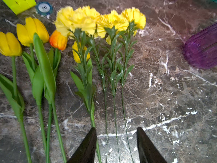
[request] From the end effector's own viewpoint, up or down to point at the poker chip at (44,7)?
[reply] Up.
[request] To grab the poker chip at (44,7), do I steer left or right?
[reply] Left.
